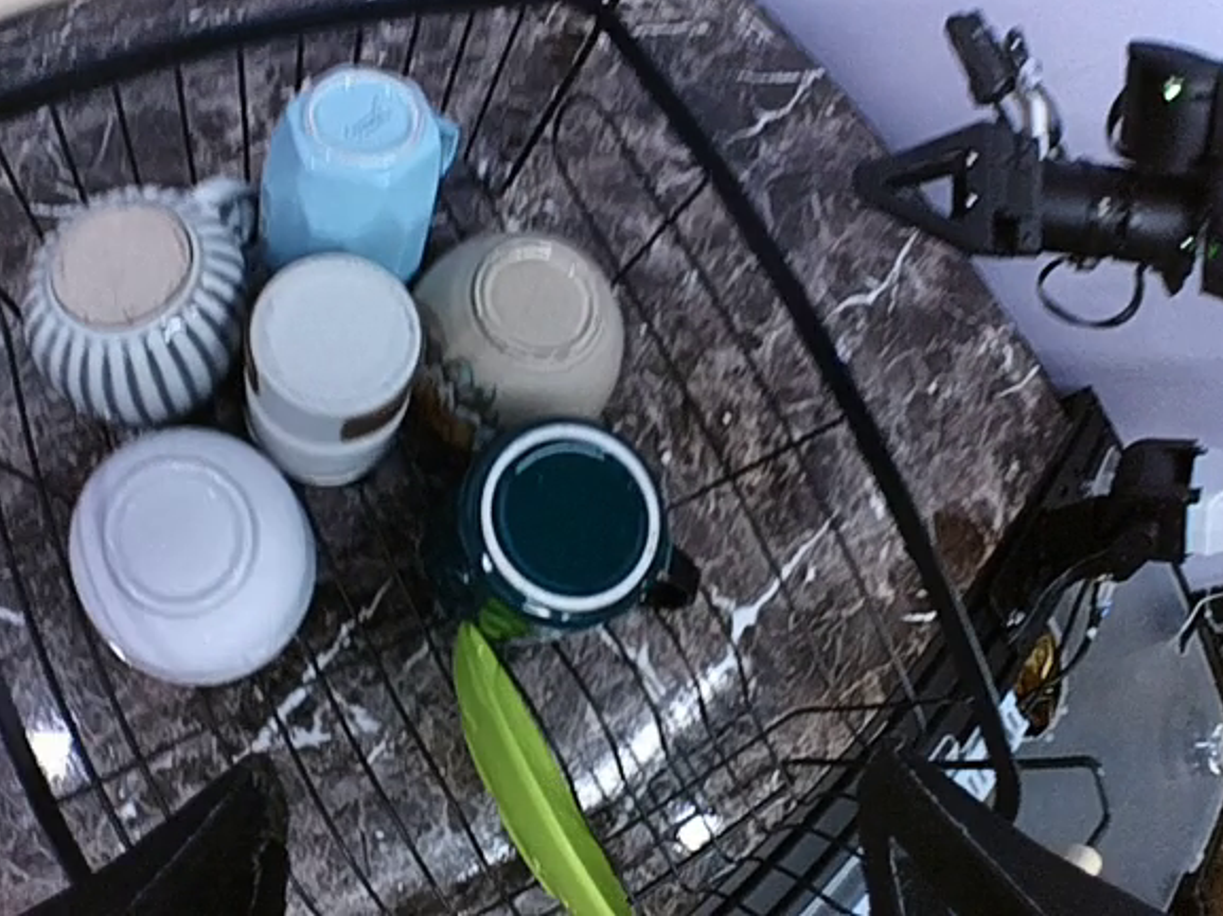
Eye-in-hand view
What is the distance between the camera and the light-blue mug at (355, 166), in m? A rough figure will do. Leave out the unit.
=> 0.25
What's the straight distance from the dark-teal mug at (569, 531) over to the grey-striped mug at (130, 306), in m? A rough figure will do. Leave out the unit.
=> 0.18
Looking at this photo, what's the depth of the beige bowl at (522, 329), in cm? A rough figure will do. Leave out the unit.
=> 31
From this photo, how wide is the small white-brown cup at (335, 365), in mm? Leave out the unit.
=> 62
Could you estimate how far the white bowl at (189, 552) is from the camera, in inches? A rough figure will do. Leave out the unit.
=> 9
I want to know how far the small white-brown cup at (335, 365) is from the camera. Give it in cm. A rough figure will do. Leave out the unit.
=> 25
